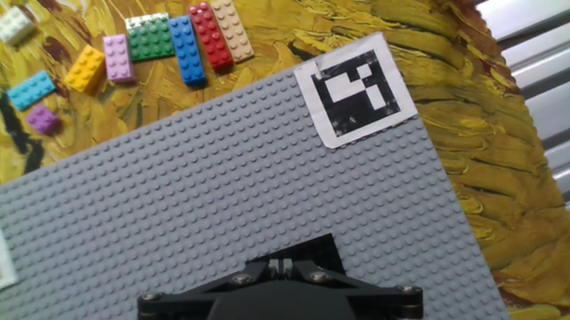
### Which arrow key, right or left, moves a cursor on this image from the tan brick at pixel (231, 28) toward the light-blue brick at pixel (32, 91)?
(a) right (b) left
(b) left

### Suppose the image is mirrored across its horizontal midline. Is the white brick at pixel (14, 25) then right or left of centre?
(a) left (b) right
(a) left

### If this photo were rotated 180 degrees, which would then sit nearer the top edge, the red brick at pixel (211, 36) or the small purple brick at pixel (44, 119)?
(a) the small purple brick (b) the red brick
(a) the small purple brick

